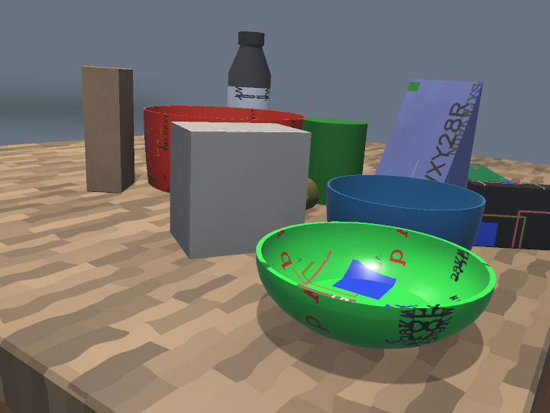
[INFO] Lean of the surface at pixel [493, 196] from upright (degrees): 0 degrees
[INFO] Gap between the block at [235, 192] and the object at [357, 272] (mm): 46 millimeters
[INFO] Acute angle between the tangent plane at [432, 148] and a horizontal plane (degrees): 67 degrees
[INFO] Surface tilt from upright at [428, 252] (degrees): 16 degrees
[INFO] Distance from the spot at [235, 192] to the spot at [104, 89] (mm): 181 millimeters
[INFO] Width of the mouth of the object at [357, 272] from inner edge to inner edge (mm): 92 millimeters
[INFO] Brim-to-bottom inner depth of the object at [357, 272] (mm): 24 millimeters
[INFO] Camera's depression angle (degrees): 15 degrees
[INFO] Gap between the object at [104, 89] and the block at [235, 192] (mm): 112 millimeters
